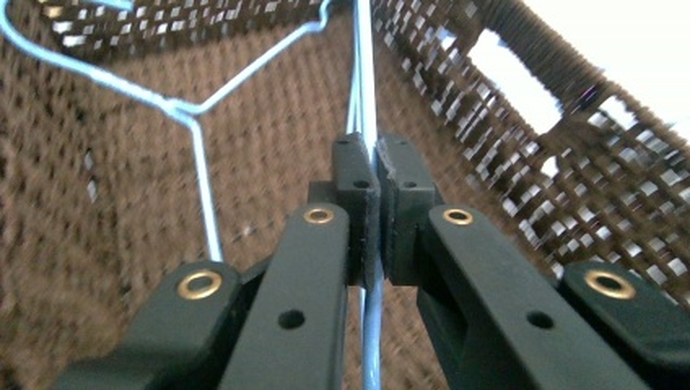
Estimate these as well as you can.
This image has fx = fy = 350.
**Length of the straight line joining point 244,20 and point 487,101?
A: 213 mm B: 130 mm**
A

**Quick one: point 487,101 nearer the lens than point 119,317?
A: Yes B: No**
B

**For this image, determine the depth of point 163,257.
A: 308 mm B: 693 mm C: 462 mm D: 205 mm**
D

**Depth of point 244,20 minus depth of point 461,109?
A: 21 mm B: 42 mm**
B

